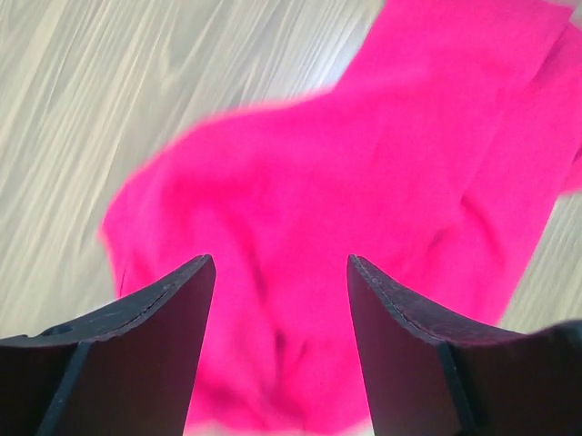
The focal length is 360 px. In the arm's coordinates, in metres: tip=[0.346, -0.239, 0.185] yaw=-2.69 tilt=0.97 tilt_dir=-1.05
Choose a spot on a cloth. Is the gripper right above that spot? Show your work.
Cloth: at (427, 167)
Spot straight below the gripper: (308, 256)
Error right in the picture ≈ 0.103 m
Error up in the picture ≈ 0.075 m
Picture right, in the arm's axes = (cos(yaw), sin(yaw)) = (cos(-2.69), sin(-2.69)) = (-0.900, -0.436)
Picture up, in the arm's axes = (-sin(yaw), cos(yaw)) = (0.436, -0.900)
Move = error right · picture right + error up · picture up = 0.103 · (-0.900, -0.436) + 0.075 · (0.436, -0.900) = (-0.060, -0.112) m
Target = tip + move = (0.346, -0.239) + (-0.060, -0.112) = (0.286, -0.351) m
Length of the move = √((-0.060)² + (-0.112)²) = 0.127 m
Lined up (within 0.02 m)? 0.127 ≥ 0.02, so no
